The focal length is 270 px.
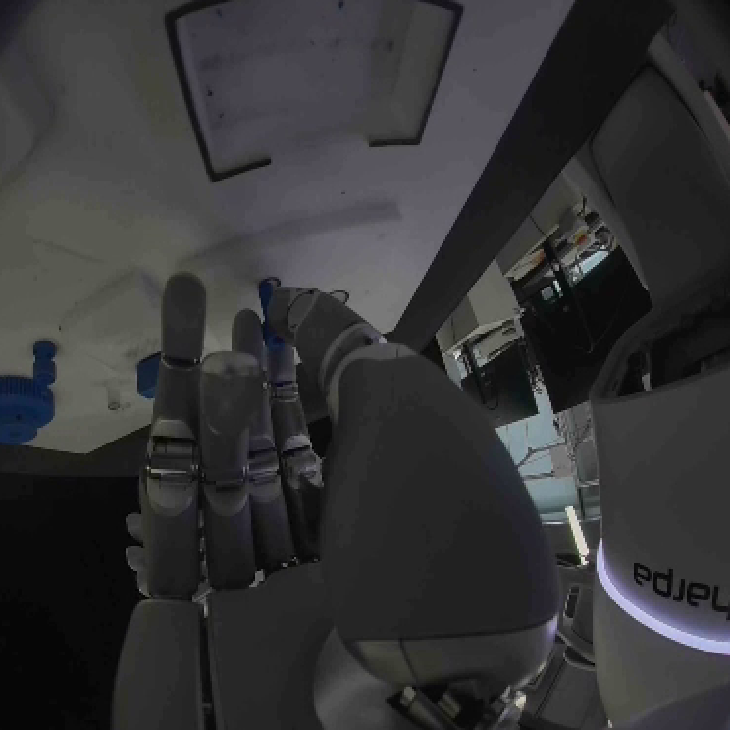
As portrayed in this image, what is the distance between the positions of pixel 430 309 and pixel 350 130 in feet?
0.778

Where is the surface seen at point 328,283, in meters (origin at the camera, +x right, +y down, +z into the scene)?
(-0.021, -0.039, 0.156)

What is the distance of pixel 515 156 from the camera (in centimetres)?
12.5

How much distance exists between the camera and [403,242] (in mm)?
162

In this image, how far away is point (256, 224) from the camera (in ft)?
0.342

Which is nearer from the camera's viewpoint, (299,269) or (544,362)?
(299,269)

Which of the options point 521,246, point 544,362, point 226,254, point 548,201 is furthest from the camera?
point 544,362

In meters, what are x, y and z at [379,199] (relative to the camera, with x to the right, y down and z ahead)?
(0.008, -0.066, 0.123)

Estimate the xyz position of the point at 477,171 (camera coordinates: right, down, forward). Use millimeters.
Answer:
(64, -87, 129)

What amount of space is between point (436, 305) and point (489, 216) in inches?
4.69

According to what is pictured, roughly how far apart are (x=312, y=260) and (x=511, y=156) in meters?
0.123

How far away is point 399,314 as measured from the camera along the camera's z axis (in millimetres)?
265

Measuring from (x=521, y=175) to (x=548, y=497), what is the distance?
4.047 metres

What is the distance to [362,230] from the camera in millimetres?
126

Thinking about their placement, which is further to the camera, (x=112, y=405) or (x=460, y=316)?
(x=460, y=316)

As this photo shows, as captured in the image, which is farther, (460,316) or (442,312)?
(460,316)

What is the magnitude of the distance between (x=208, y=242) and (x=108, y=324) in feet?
0.199

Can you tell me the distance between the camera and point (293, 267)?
0.422 ft

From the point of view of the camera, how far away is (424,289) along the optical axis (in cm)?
23.9

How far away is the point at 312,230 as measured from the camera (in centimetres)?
11.5

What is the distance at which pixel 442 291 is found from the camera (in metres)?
0.262

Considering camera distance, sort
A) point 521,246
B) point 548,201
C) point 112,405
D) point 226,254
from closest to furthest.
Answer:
point 226,254
point 112,405
point 548,201
point 521,246

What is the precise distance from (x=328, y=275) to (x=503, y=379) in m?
1.597
